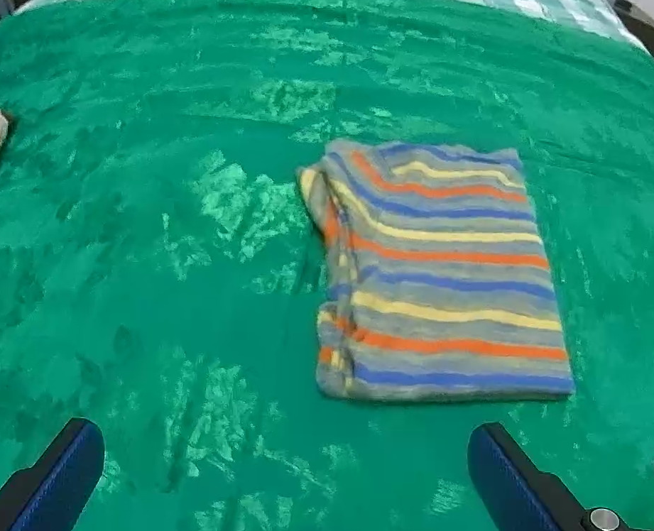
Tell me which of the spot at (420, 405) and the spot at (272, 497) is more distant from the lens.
spot at (420, 405)
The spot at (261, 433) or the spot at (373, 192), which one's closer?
spot at (261, 433)
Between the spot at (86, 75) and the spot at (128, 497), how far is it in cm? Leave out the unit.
57.2
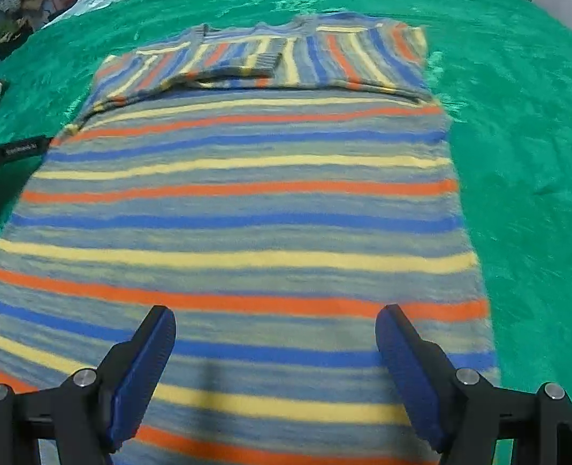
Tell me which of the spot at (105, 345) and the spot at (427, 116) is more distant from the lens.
spot at (427, 116)
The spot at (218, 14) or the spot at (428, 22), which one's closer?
spot at (428, 22)
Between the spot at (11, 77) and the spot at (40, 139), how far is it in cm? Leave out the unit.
59.6
